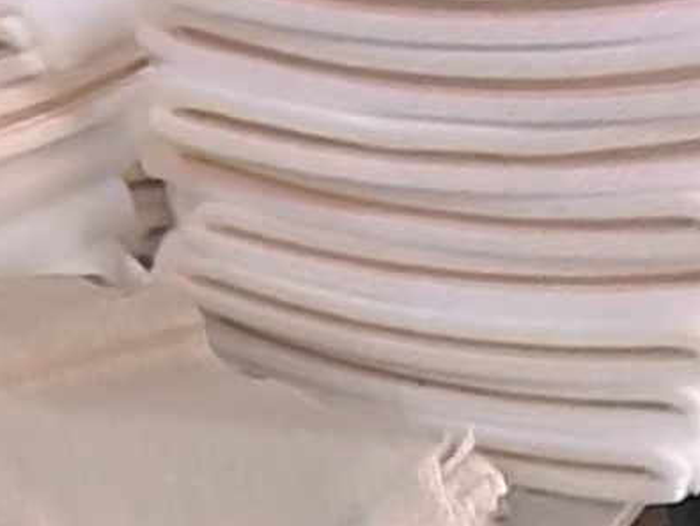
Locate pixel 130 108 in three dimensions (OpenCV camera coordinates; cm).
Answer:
(-18.0, -12.6, 107.0)

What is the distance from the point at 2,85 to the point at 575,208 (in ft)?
1.426

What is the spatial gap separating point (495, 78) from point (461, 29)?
39mm

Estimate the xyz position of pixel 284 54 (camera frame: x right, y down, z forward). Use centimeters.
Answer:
(-4.3, -14.6, 89.1)

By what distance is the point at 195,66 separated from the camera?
918 millimetres

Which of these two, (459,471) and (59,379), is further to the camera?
(59,379)

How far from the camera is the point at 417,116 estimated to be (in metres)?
0.849

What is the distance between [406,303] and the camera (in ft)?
3.063

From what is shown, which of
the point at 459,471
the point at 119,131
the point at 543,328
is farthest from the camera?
the point at 119,131

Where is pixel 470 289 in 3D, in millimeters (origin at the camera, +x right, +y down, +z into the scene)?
(91, 20, 907)

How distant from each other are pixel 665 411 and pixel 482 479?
21.2 centimetres

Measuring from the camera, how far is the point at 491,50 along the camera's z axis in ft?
2.681

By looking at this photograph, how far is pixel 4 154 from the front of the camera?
3.192 ft

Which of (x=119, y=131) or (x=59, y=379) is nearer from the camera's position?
(x=59, y=379)

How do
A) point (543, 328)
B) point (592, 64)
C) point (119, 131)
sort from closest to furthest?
point (592, 64)
point (543, 328)
point (119, 131)

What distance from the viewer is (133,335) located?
89.1 centimetres

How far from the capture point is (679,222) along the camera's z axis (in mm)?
804

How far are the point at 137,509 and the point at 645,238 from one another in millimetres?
382

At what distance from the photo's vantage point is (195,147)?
0.930 m

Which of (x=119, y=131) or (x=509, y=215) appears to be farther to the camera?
(x=119, y=131)

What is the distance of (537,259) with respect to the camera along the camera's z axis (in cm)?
87.1

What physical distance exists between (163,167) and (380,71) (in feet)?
0.678

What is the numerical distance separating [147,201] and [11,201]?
1.124 ft
